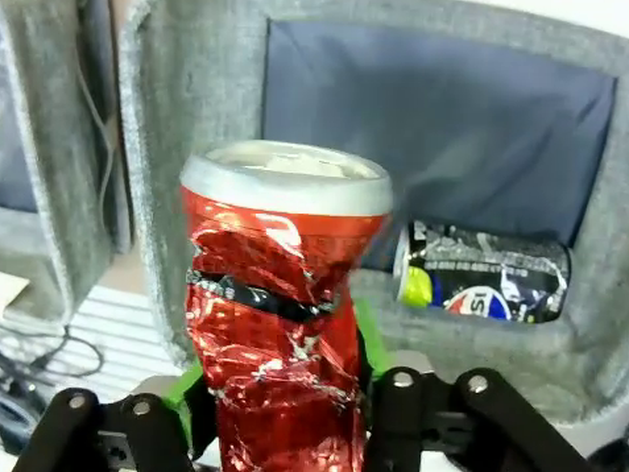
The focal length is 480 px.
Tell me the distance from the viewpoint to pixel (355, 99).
approximately 271 mm
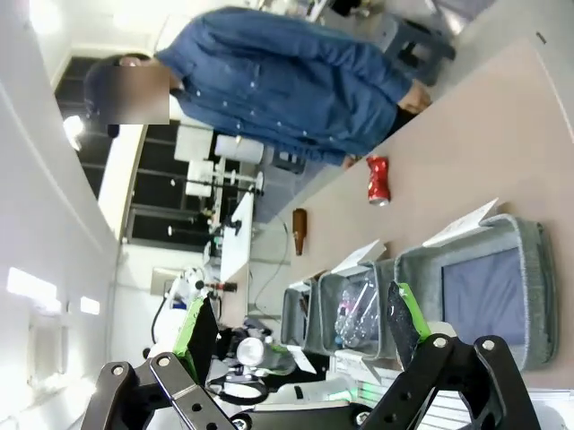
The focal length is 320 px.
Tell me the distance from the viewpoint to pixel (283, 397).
approximately 1014 mm
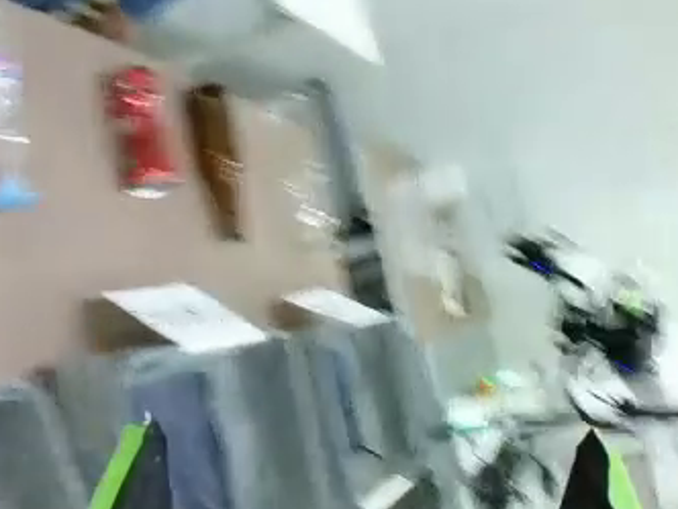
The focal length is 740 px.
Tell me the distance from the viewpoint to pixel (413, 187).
approximately 2342 mm
